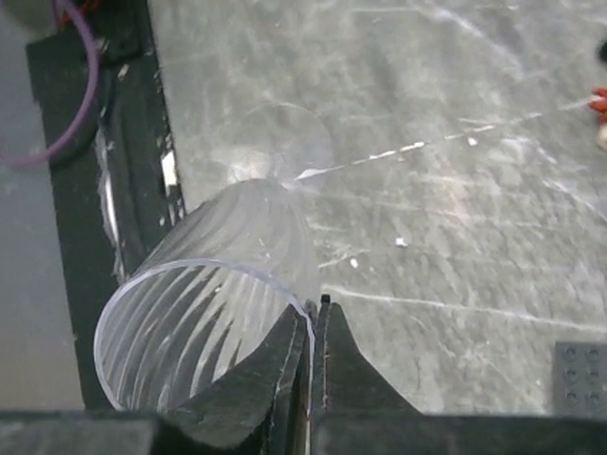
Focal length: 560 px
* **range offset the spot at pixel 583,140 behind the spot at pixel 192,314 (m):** 0.29
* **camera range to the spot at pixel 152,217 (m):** 0.51
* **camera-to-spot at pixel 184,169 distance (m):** 0.51
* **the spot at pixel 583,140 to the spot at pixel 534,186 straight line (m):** 0.06
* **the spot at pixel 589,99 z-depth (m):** 0.46
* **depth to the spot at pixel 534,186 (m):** 0.45
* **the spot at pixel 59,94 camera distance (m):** 0.55
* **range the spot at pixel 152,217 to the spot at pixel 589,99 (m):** 0.39
